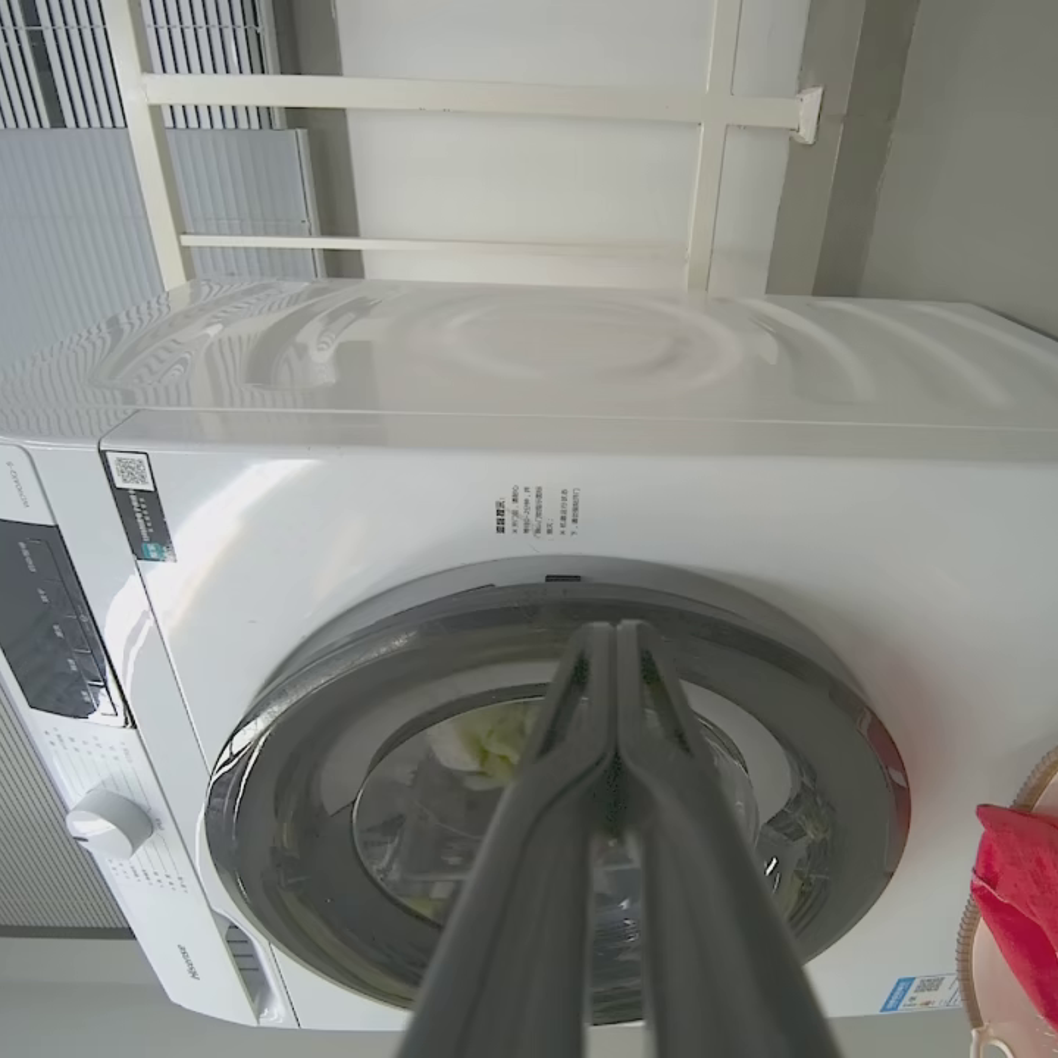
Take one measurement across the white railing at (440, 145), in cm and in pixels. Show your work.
True span ≈ 73.6 cm
Edges: (132, 145), (723, 145)
Span in the image = 723 − 132 = 591 px
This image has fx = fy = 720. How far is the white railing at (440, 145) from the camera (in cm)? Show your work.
Distance from the camera = focal length × true span / span in the image = 720 × 73.6 / 591 = 89.7 cm
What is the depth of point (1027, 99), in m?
0.67
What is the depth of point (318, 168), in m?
0.96
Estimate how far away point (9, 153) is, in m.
0.93
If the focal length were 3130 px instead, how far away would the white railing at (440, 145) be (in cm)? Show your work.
Distance from the camera = focal length × true span / span in the image = 3130 × 73.6 / 591 = 389.8 cm
